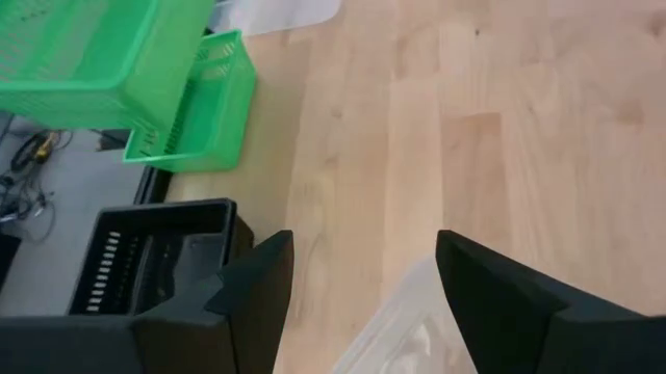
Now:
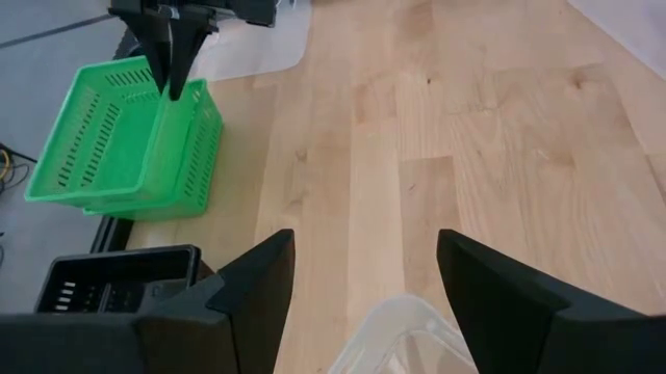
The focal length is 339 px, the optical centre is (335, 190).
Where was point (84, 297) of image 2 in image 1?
[129, 247]
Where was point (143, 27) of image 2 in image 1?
moved
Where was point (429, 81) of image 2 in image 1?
[477, 32]
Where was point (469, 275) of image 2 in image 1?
on the gripper
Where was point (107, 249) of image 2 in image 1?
[149, 199]
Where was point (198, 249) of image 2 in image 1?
[234, 203]
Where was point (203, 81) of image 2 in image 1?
[238, 32]
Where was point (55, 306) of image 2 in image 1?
[102, 255]
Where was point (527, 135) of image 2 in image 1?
[587, 90]
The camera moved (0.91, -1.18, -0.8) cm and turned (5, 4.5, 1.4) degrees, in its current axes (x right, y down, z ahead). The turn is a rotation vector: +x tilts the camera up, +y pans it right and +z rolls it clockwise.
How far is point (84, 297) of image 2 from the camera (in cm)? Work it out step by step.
Match in image 1: (129, 247)
Lens distortion: small
With the camera's turn undone = (129, 247) rotated by (-5, -4.5, -1.4) degrees = (88, 288)
Shift in y = 288 - 297 = -9 px, too small to triangulate
Depth ≈ 31.8 cm
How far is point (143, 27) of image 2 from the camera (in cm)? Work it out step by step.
Match in image 1: it moved, so can't triangulate
Depth ≈ 28.0 cm
